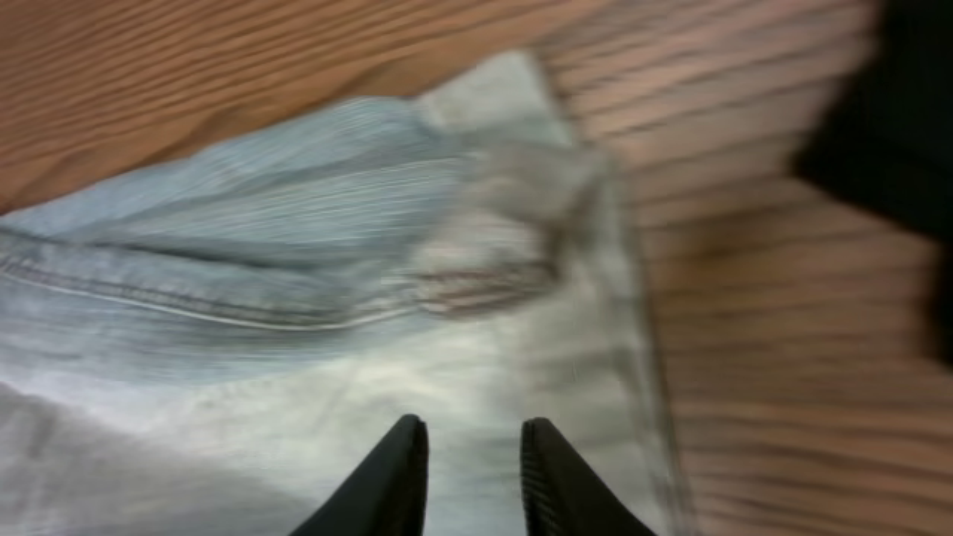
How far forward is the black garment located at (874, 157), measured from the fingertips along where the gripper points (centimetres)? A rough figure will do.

Approximately 4 cm

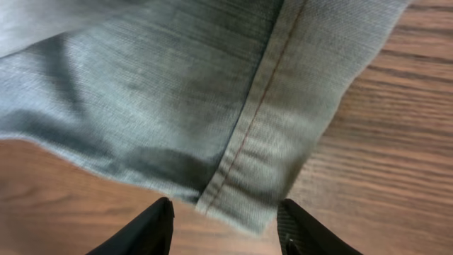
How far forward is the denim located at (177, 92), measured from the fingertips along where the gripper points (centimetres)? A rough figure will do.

Approximately 3 cm

